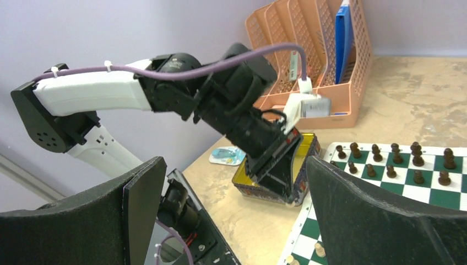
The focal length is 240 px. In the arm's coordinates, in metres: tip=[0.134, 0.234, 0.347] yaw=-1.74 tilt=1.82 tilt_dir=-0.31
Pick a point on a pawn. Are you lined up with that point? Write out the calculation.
Pawn: at (443, 179)
Spot straight below the gripper: below the image
Error right in the image ≈ 0.205 m
Error up in the image ≈ 0.164 m
Image right, in the arm's axes = (cos(yaw), sin(yaw)) = (cos(-1.74), sin(-1.74)) = (-0.168, -0.986)
Image up, in the arm's axes = (-sin(yaw), cos(yaw)) = (0.986, -0.168)
Move = error right * image right + error up * image up = 0.205 * (-0.168, -0.986) + 0.164 * (0.986, -0.168) = (0.127, -0.230) m
Target = tip + move = (0.134, 0.234) + (0.127, -0.230) = (0.261, 0.004) m
Length of the move = sqrt(0.127^2 + (-0.230)^2) = 0.263 m
Lined up (within 0.02 m)? 0.263 >= 0.02, so no
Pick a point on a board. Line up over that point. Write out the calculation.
Board: at (445, 196)
Spot straight below the gripper: below the image
Error right in the image ≈ 0.193 m
Error up in the image ≈ 0.142 m
Image right, in the arm's axes = (cos(yaw), sin(yaw)) = (cos(-1.74), sin(-1.74)) = (-0.168, -0.986)
Image up, in the arm's axes = (-sin(yaw), cos(yaw)) = (0.986, -0.168)
Move = error right * image right + error up * image up = 0.193 * (-0.168, -0.986) + 0.142 * (0.986, -0.168) = (0.108, -0.214) m
Target = tip + move = (0.134, 0.234) + (0.108, -0.214) = (0.242, 0.020) m
Length of the move = sqrt(0.108^2 + (-0.214)^2) = 0.240 m
Lined up to begin with (within 0.02 m)? 0.240 >= 0.02, so no
